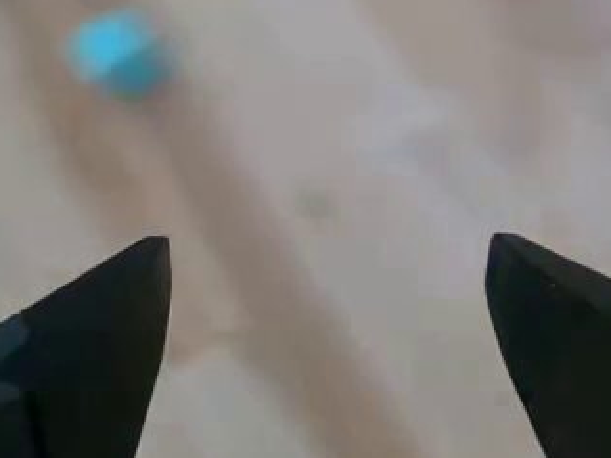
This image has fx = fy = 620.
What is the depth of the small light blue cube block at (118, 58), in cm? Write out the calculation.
Real size: about 4.4 cm
Edge pixels: (97, 17), (136, 94)
Apparent size = sqrt((136 - 97)^2 + (94 - 17)^2) = 86 px
Depth = focal length * real size / apparent size = 620 * 4.4 / 86 = 31.7 cm
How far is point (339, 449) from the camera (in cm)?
25.9
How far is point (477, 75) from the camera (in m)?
0.285
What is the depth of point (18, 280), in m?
0.324
